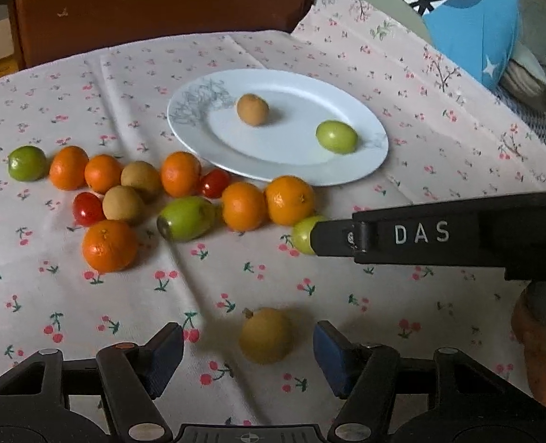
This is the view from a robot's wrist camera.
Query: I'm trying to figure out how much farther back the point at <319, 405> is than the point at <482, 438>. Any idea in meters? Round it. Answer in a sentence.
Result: Depth difference is 0.11m.
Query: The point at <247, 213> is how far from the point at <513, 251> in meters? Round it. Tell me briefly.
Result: Roughly 0.16m in a straight line.
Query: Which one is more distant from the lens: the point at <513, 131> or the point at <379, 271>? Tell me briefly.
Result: the point at <513, 131>
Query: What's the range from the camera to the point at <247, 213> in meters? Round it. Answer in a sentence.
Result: It's 0.21m away.
